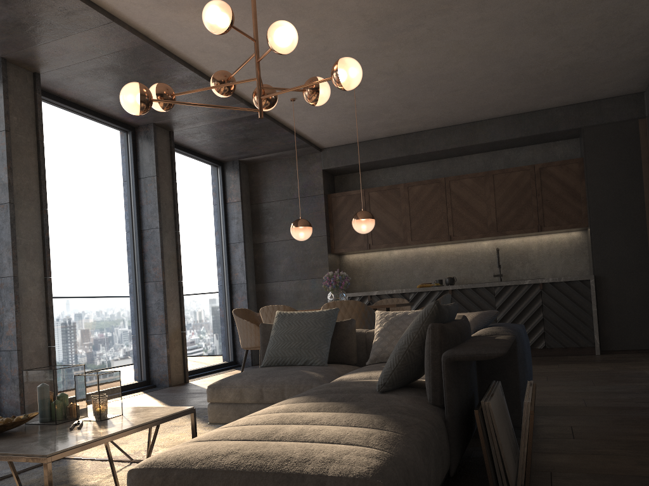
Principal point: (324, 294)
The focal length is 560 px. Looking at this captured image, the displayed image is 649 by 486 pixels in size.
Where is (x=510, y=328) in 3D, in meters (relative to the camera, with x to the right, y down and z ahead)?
(1.08, 0.20, 3.26)

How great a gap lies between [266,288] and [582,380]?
15.5 ft

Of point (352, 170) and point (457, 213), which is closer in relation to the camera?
point (457, 213)

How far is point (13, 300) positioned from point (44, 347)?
498 mm

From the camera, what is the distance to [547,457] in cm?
267

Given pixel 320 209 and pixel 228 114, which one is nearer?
pixel 228 114

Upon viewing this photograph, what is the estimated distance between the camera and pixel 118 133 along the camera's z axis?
625 cm

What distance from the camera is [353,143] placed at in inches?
309

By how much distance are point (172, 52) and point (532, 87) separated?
3.85 metres

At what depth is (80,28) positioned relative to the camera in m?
4.21

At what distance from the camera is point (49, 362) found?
15.9ft

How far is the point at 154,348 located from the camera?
250 inches

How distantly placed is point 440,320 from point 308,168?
5920mm

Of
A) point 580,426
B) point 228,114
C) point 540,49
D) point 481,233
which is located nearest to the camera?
point 580,426

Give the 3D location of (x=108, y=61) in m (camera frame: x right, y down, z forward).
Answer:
(-1.84, -1.99, 4.78)

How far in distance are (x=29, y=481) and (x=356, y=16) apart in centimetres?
391

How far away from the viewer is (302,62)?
5.18 meters

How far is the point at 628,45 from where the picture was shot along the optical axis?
5.28 meters

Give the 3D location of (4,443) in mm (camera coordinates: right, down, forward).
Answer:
(-1304, 609, 2283)

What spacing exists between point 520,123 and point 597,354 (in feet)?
9.80

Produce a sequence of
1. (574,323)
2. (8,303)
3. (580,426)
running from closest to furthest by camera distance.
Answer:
1. (580,426)
2. (8,303)
3. (574,323)

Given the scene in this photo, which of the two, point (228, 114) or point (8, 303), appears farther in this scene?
point (228, 114)

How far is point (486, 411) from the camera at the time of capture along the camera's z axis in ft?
7.43
